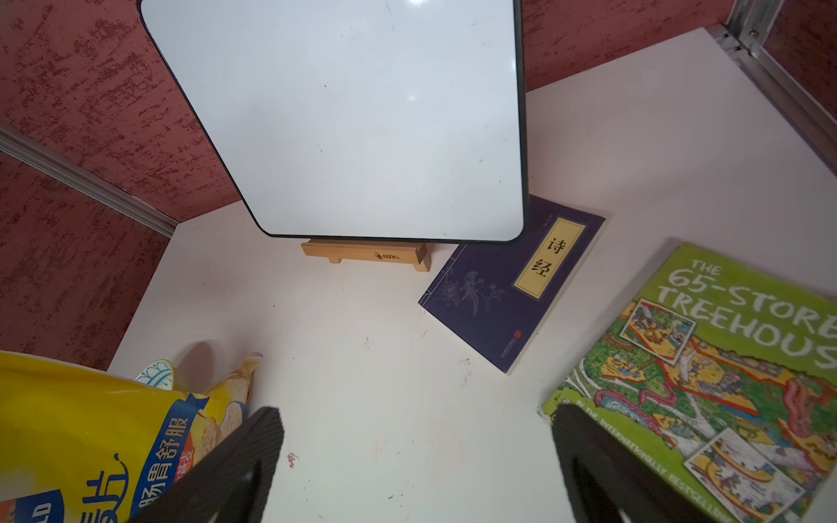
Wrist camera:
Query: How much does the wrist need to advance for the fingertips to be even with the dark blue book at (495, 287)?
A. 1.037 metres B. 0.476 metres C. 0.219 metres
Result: C.
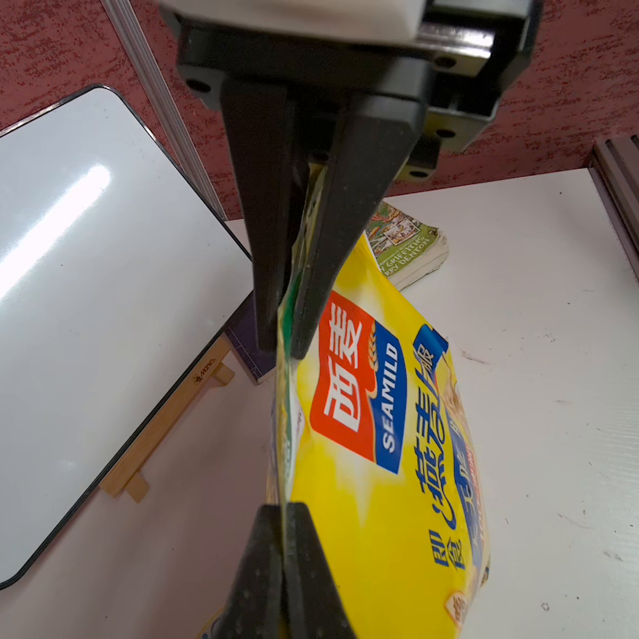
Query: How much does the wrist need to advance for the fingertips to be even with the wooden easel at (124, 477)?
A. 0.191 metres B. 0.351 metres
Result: A.
